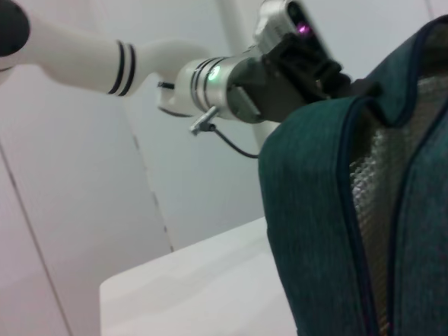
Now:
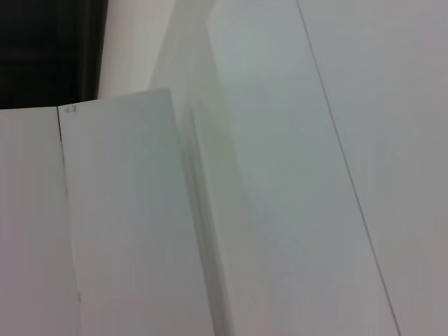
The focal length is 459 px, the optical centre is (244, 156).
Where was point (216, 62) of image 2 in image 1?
out of view
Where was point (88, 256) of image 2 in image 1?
[111, 32]
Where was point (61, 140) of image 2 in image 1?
out of view
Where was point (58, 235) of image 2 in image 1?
[78, 13]
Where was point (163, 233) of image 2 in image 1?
[179, 4]
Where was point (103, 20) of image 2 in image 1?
out of view
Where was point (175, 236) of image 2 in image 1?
[192, 6]
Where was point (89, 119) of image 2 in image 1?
out of view
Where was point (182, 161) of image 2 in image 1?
out of view
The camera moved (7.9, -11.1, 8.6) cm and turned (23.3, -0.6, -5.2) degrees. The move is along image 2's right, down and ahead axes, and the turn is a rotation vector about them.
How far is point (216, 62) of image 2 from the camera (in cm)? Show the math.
In image 1: out of view, so can't triangulate
Depth ~ 110.6 cm
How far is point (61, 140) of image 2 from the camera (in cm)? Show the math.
In image 1: out of view, so can't triangulate
Depth ~ 145.0 cm
